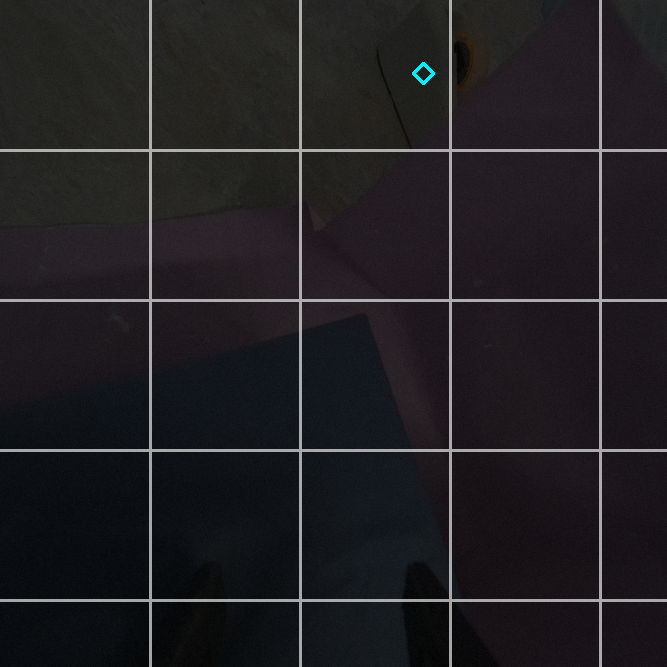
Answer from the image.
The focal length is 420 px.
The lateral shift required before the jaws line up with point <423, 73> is 7 centimetres to the right.
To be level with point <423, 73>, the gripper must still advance 28 centimetres.
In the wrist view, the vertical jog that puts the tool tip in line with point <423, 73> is 11 centimetres up.
